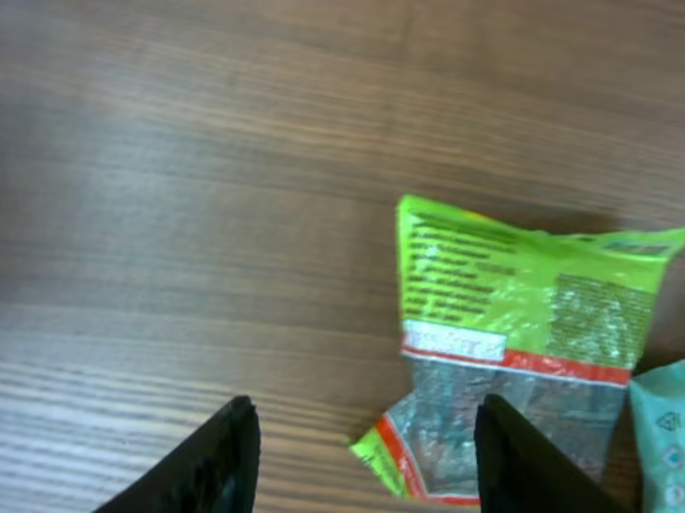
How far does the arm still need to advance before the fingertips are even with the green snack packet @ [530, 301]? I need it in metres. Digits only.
0.109
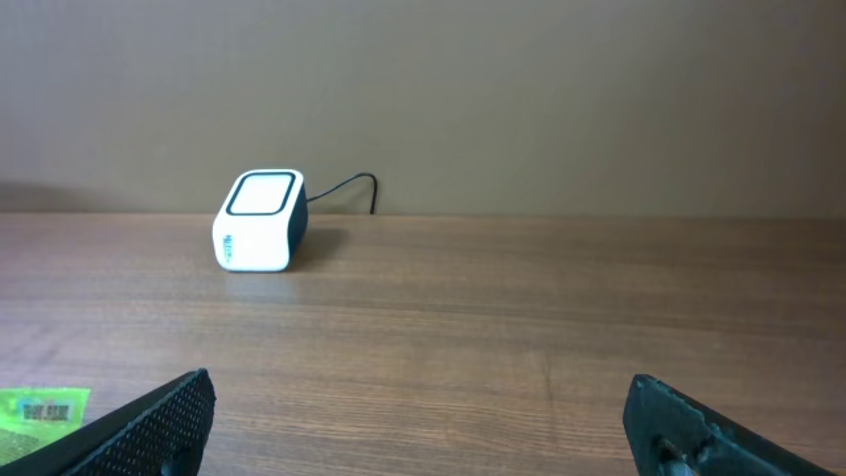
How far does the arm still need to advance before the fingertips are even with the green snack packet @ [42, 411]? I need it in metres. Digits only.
0.144
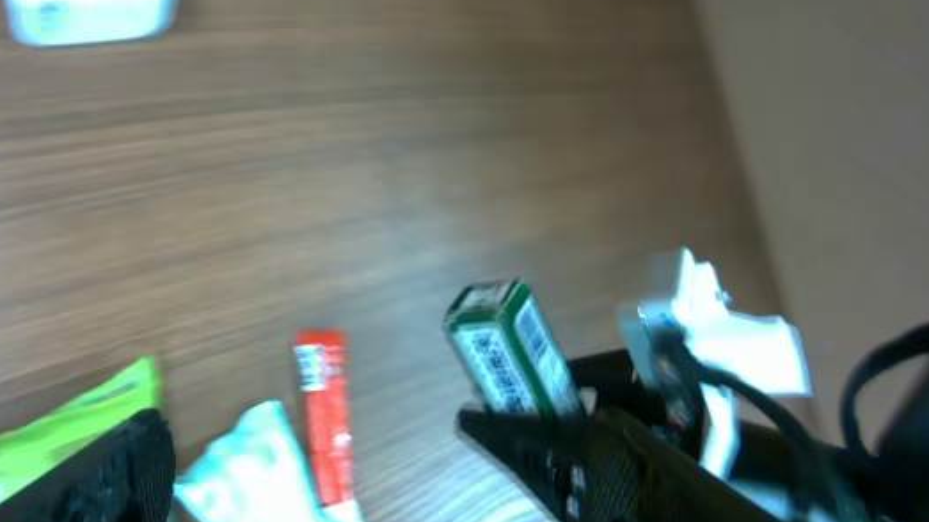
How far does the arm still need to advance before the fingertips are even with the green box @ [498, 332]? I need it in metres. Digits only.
0.128
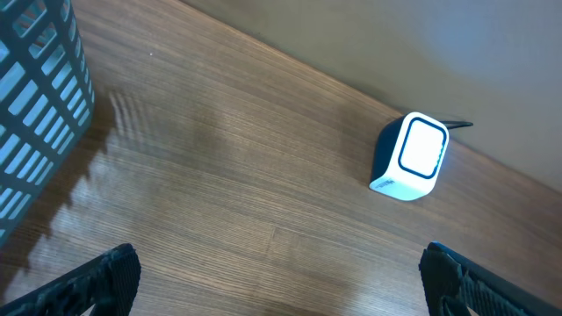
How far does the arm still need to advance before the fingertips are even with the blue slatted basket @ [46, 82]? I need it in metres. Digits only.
0.152
